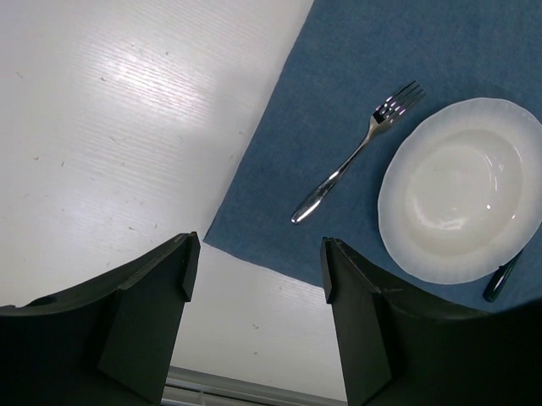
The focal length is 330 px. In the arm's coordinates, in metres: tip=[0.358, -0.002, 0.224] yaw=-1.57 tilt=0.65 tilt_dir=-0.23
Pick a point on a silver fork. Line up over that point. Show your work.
Silver fork: pixel (388, 113)
Spot straight below the gripper: (232, 173)
Error right in the image ≈ 0.165 m
Error up in the image ≈ 0.062 m
Image right, in the arm's axes = (cos(yaw), sin(yaw)) = (cos(-1.57), sin(-1.57)) = (0.001, -1.000)
Image up, in the arm's axes = (-sin(yaw), cos(yaw)) = (1.000, 0.001)
Move = error right × image right + error up × image up = 0.165 × (0.001, -1.000) + 0.062 × (1.000, 0.001) = (0.062, -0.165) m
Goal = tip + move = (0.358, -0.002) + (0.062, -0.165) = (0.420, -0.167) m
Distance to move = √(0.062² + (-0.165)²) = 0.176 m
Lined up already (within 0.02 m)? 0.176 ≥ 0.02, so no
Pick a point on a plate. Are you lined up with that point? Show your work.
Plate: pixel (460, 198)
Spot straight below the gripper: (232, 173)
Error right in the image ≈ 0.265 m
Error up in the image ≈ -0.033 m
Image right, in the arm's axes = (cos(yaw), sin(yaw)) = (cos(-1.57), sin(-1.57)) = (0.001, -1.000)
Image up, in the arm's axes = (-sin(yaw), cos(yaw)) = (1.000, 0.001)
Move = error right × image right + error up × image up = 0.265 × (0.001, -1.000) + (-0.033) × (1.000, 0.001) = (-0.033, -0.265) m
Goal = tip + move = (0.358, -0.002) + (-0.033, -0.265) = (0.325, -0.267) m
Distance to move = √((-0.033)² + (-0.265)²) = 0.267 m
Lined up (within 0.02 m)? 0.267 ≥ 0.02, so no
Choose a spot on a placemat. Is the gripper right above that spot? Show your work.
Placemat: pixel (467, 50)
Spot straight below the gripper: (232, 173)
Error right in the image ≈ 0.246 m
Error up in the image ≈ 0.126 m
Image right, in the arm's axes = (cos(yaw), sin(yaw)) = (cos(-1.57), sin(-1.57)) = (0.001, -1.000)
Image up, in the arm's axes = (-sin(yaw), cos(yaw)) = (1.000, 0.001)
Move = error right × image right + error up × image up = 0.246 × (0.001, -1.000) + 0.126 × (1.000, 0.001) = (0.126, -0.246) m
Goal = tip + move = (0.358, -0.002) + (0.126, -0.246) = (0.484, -0.248) m
Distance to move = √(0.126² + (-0.246)²) = 0.276 m
Lined up (within 0.02 m)? 0.276 ≥ 0.02, so no
